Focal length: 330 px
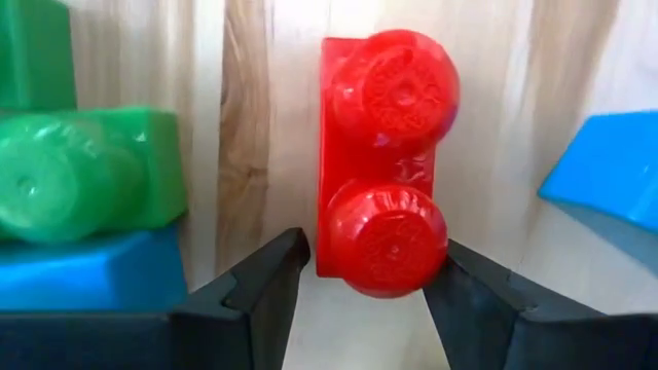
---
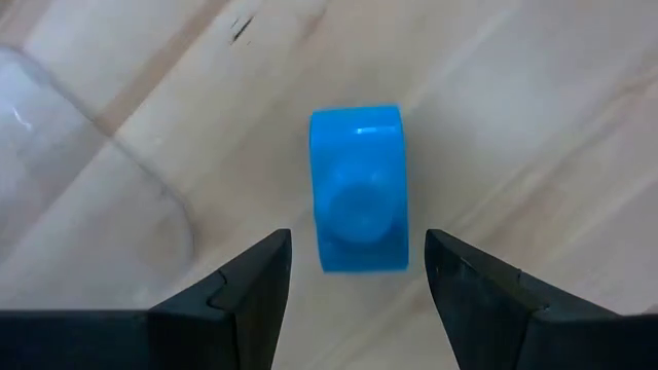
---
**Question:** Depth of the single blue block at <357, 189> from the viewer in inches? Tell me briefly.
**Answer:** I'd say 3.7 inches.

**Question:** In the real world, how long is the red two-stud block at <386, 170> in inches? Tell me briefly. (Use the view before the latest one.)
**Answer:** Approximately 2.3 inches.

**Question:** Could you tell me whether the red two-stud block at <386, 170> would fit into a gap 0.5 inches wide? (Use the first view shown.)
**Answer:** No

